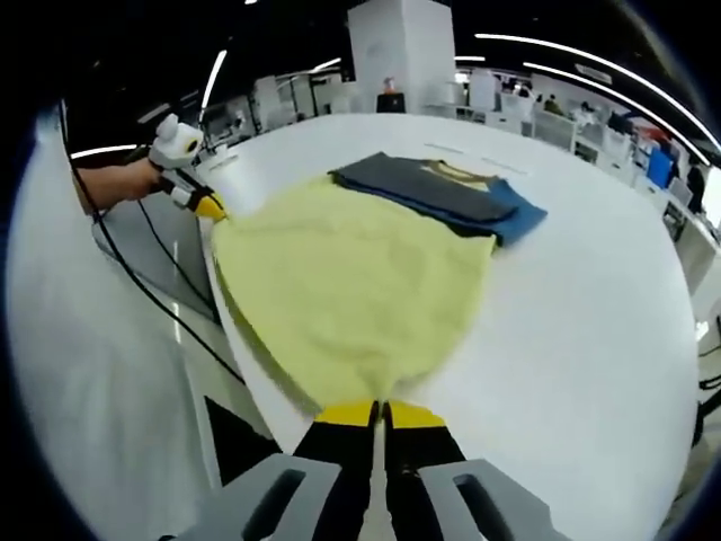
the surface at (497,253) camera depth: 22 centimetres
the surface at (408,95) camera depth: 214 centimetres
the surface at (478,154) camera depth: 46 centimetres
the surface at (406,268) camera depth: 21 centimetres
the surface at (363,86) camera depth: 245 centimetres
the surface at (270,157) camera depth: 66 centimetres
